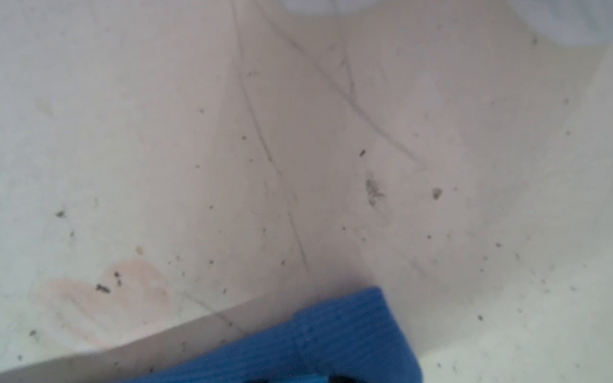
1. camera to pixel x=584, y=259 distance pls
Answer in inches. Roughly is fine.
4in
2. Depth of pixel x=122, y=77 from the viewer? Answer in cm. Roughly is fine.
8cm
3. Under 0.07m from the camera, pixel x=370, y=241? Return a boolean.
false
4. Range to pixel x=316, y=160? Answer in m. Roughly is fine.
0.08m
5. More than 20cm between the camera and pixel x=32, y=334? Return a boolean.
false
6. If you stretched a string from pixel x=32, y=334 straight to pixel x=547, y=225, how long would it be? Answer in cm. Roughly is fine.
15cm
